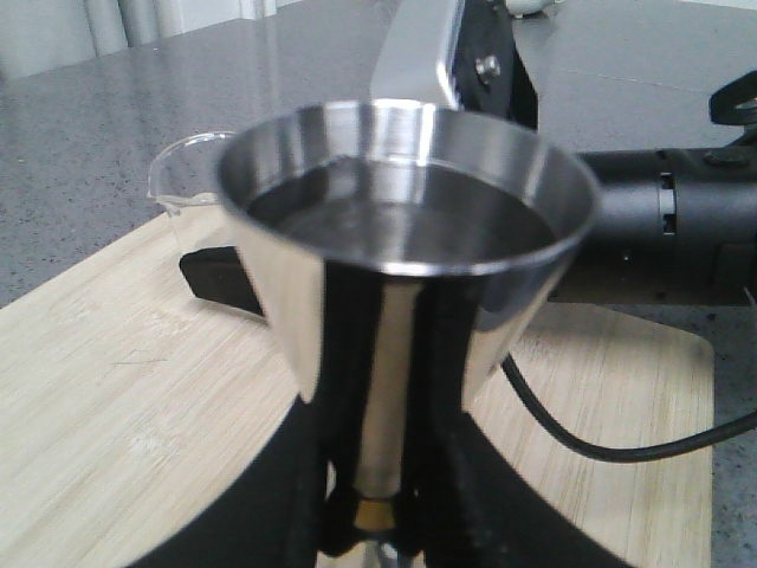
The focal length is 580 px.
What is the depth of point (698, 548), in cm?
17.5
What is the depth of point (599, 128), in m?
0.509
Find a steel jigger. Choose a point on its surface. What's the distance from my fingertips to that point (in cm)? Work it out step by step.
Where the fingertips would meet: at (377, 425), depth ~ 11.6 cm
Steel jigger: at (406, 230), depth ~ 9.5 cm
Forward = object depth - fingertip depth = 9.5 - 11.6 = -2.1 cm
Right of the fingertips ~ 0.5 cm
Down from the fingertips ~ -3.8 cm
Total distance = sqrt(forward**2 + right**2 + down**2) = sqrt((-2.1)**2 + 0.5**2 + (-3.8)**2) = 4.4 cm
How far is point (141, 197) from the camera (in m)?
0.379
